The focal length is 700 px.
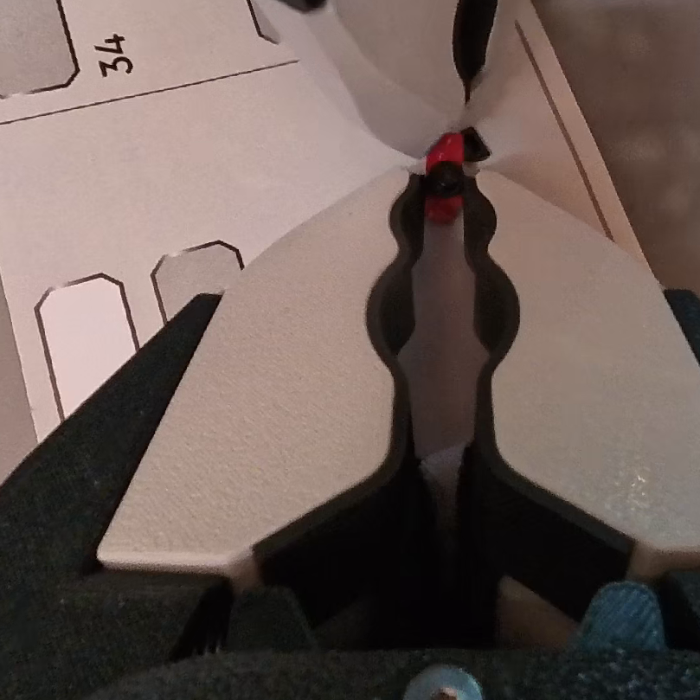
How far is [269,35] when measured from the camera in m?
0.153

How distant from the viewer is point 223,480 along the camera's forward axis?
77 millimetres

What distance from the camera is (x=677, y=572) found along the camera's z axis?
0.064m

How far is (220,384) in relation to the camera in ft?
0.286

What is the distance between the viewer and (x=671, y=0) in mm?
162

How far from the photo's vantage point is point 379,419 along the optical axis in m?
0.080

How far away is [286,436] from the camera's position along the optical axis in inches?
3.14

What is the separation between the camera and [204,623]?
0.067 meters

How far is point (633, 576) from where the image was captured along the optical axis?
0.065m
